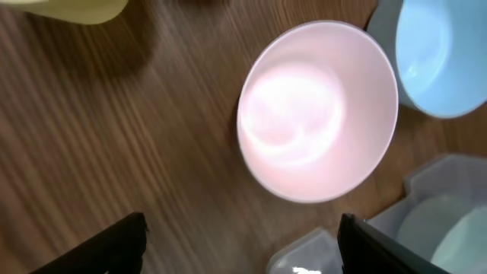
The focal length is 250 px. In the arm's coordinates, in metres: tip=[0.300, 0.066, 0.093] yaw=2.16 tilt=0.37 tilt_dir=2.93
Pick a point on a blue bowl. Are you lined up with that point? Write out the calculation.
Blue bowl: pixel (440, 52)
Spot straight below the gripper: (206, 153)
Offset right in the image ≈ 0.224 m
Offset up in the image ≈ 0.086 m
Image right, in the arm's axes = (cos(yaw), sin(yaw)) = (cos(2.16), sin(2.16)) = (-0.556, 0.831)
Image up, in the arm's axes = (-sin(yaw), cos(yaw)) = (-0.831, -0.556)
Move = offset right × image right + offset up × image up = 0.224 × (-0.556, 0.831) + 0.086 × (-0.831, -0.556) = (-0.196, 0.138) m
New position = tip + move = (0.300, 0.066) + (-0.196, 0.138) = (0.104, 0.204) m
Distance to move = √((-0.196)² + 0.138²) = 0.240 m
Lined up (within 0.02 m)? 0.240 ≥ 0.02, so no
